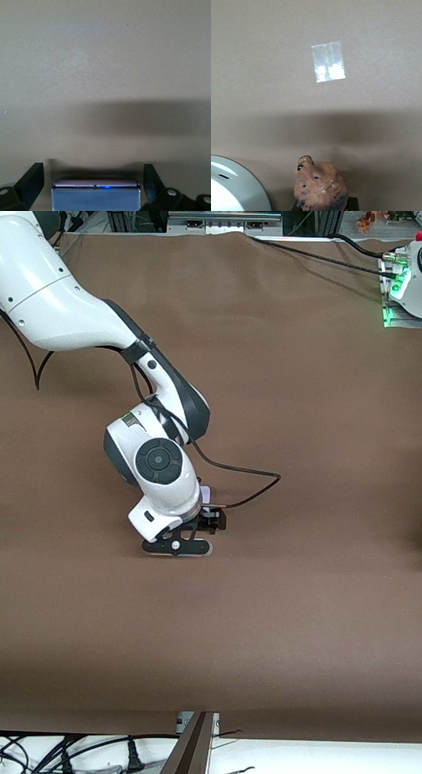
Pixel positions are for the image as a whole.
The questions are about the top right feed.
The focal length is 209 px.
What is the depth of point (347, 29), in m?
0.165
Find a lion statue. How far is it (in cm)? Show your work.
Location: (320, 195)
Edges: (299, 207), (346, 206)
Size in the image = √((346 − 299)² + (207 − 206)²) = 47 px
True size ≈ 2.9 cm
Distance from the camera = focal length × true size ÷ size in the image = 209 × 2.9 ÷ 47 = 12.9 cm
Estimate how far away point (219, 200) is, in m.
0.157
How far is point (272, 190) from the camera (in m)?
0.192
